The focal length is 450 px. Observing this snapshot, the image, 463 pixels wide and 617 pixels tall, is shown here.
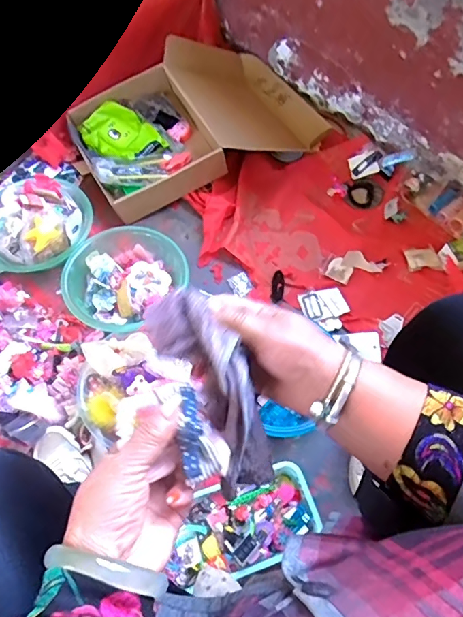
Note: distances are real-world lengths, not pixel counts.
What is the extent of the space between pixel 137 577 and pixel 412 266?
2.861 feet

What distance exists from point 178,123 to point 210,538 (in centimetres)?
90.3

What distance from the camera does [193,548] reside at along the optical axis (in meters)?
0.681

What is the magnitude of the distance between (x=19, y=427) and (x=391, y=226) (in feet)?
2.854

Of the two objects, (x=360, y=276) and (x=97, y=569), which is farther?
(x=360, y=276)

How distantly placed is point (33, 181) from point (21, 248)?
0.575 feet

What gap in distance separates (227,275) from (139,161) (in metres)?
0.350

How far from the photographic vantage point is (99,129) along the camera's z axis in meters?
1.102

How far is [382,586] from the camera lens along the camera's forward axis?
0.695ft

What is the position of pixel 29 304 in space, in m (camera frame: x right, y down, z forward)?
(-0.410, -0.009, 0.915)

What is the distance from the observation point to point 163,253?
957mm

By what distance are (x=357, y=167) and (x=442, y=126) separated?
0.668ft

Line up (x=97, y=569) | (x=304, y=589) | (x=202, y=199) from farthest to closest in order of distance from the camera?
1. (x=202, y=199)
2. (x=97, y=569)
3. (x=304, y=589)

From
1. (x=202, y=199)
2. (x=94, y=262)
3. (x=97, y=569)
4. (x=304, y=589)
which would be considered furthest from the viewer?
(x=202, y=199)

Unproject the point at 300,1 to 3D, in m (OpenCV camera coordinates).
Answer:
(0.166, -0.737, 1.080)

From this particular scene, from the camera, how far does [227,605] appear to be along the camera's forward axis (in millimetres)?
342

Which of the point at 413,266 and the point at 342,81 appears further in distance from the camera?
the point at 342,81

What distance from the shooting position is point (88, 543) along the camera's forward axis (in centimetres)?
26.0

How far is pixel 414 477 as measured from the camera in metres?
0.305

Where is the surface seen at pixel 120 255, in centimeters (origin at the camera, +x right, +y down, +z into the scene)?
(-23.5, -11.3, 95.3)

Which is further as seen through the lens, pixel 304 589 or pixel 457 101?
pixel 457 101

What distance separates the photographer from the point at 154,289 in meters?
0.901

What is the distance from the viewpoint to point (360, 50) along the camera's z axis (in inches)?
41.53
